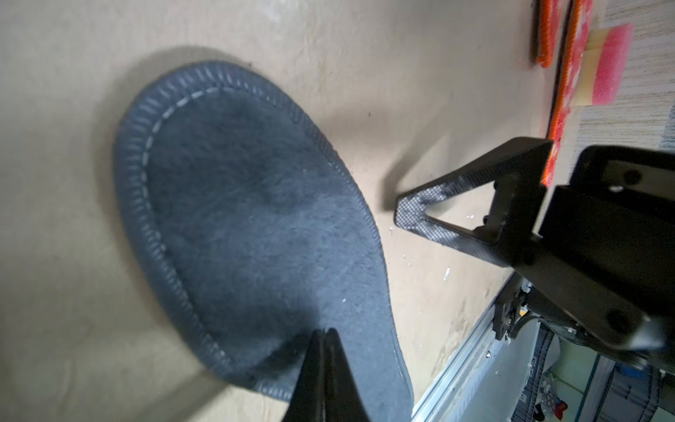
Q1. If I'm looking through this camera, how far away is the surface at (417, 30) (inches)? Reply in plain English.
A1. Estimated at 4.5 inches.

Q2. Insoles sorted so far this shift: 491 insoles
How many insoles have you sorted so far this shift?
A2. I have sorted 491 insoles so far this shift.

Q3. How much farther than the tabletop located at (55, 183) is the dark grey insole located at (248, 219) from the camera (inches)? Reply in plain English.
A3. 1.0 inches behind.

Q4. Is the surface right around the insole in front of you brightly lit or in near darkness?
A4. Brightly lit

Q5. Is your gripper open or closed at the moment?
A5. Open

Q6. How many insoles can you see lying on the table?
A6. I can see one insole on the table.

